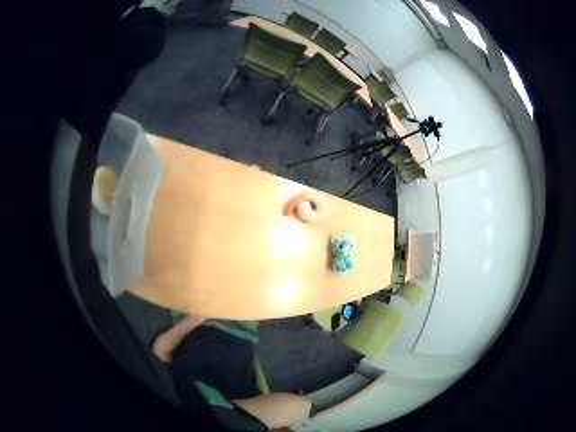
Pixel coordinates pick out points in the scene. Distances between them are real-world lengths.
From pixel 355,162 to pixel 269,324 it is 90.3 in.
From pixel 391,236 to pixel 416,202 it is 76.5 in.
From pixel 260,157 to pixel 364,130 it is 88.6 in.
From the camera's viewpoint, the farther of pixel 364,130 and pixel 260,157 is pixel 364,130.
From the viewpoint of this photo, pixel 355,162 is 72.1 in away.
